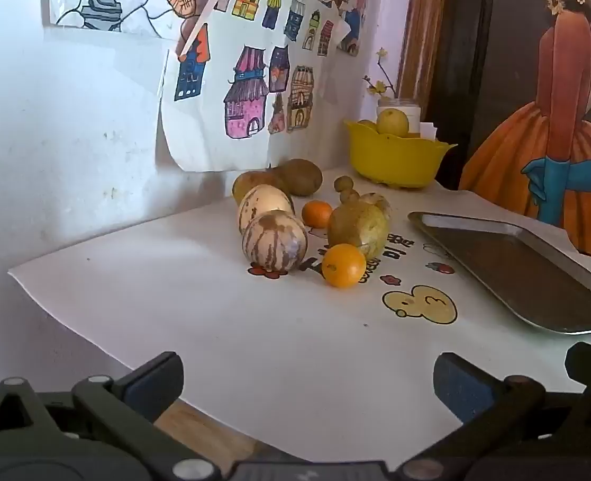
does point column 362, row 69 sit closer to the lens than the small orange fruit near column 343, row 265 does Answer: no
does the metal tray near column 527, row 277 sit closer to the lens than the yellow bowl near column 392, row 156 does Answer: yes
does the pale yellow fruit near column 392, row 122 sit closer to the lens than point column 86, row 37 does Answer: no
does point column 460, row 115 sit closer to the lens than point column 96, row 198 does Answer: no
